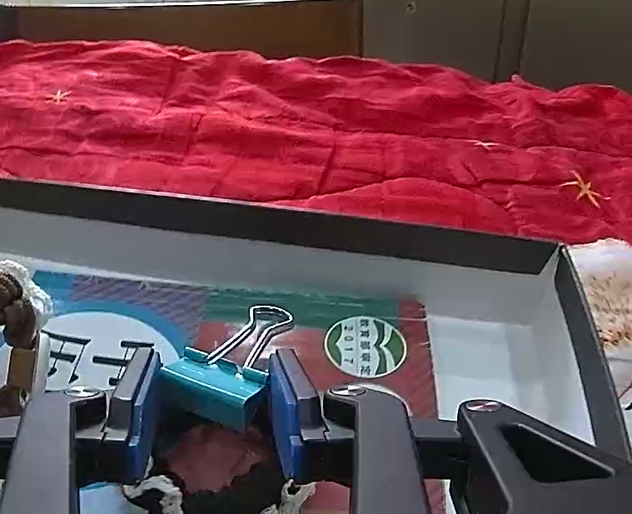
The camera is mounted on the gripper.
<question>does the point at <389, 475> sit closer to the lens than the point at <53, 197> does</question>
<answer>Yes.</answer>
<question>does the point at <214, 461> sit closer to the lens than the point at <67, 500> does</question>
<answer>No.</answer>
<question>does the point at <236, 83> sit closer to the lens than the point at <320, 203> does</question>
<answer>No.</answer>
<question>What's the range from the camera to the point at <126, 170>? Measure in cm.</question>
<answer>32.6 cm.</answer>
